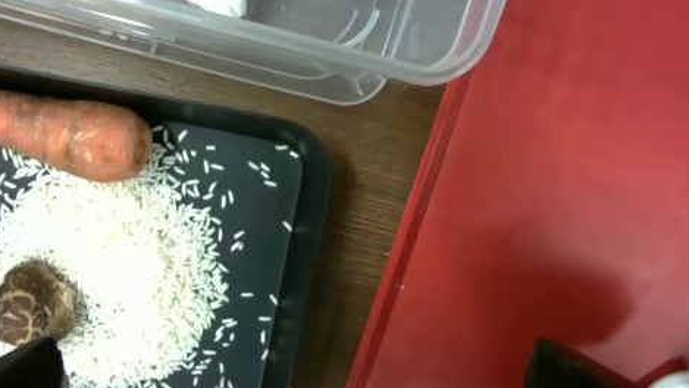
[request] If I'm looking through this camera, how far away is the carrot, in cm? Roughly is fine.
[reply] Roughly 20 cm
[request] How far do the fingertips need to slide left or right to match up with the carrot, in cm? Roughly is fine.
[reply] Left by 9 cm
